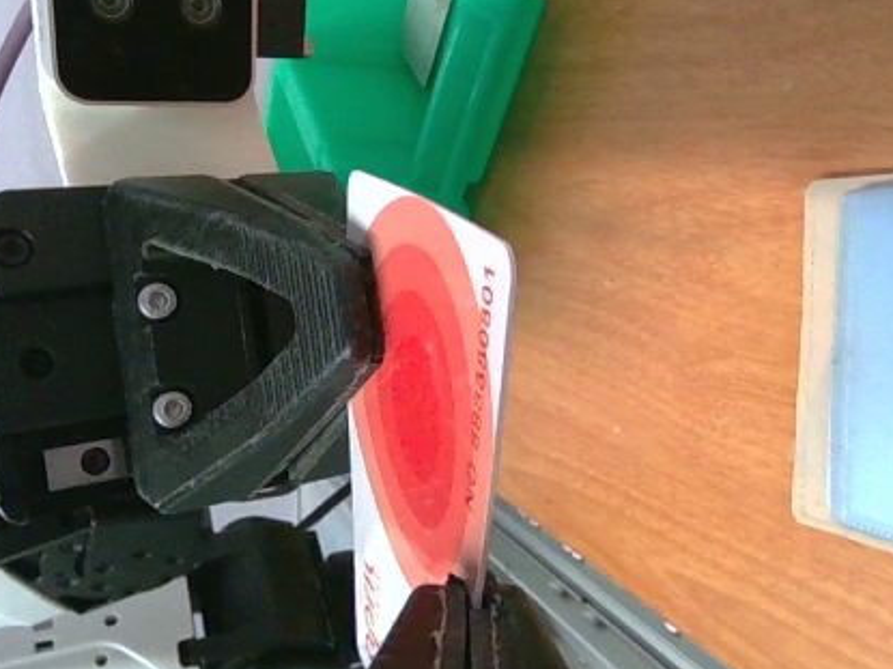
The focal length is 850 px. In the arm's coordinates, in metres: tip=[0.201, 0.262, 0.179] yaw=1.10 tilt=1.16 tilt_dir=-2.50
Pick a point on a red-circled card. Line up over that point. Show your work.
Red-circled card: at (429, 414)
Where the gripper would land: right of the picture
Error right in the picture ~ -0.012 m
Error up in the picture ~ 0.023 m
Picture right, in the arm's axes = (cos(yaw), sin(yaw)) = (cos(1.10), sin(1.10)) = (0.454, 0.891)
Picture up, in the arm's axes = (-sin(yaw), cos(yaw)) = (-0.891, 0.454)
Move = error right * picture right + error up * picture up = -0.012 * (0.454, 0.891) + 0.023 * (-0.891, 0.454) = (-0.026, 0.000) m
Target = tip + move = (0.201, 0.262) + (-0.026, 0.000) = (0.175, 0.262) m
Length of the move = sqrt((-0.026)**2 + 0.000**2) = 0.026 m
Lined up before moving (within 0.02 m)? 0.026 >= 0.02, so no
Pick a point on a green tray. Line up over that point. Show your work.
Green tray: at (351, 108)
Where the gripper would land: right of the picture
Error right in the picture ~ -0.358 m
Error up in the picture ~ 0.142 m
Picture right, in the arm's axes = (cos(yaw), sin(yaw)) = (cos(1.10), sin(1.10)) = (0.454, 0.891)
Picture up, in the arm's axes = (-sin(yaw), cos(yaw)) = (-0.891, 0.454)
Move = error right * picture right + error up * picture up = -0.358 * (0.454, 0.891) + 0.142 * (-0.891, 0.454) = (-0.289, -0.255) m
Target = tip + move = (0.201, 0.262) + (-0.289, -0.255) = (-0.088, 0.007) m
Length of the move = sqrt((-0.289)**2 + (-0.255)**2) = 0.385 m
Lined up before moving (within 0.02 m)? 0.385 >= 0.02, so no
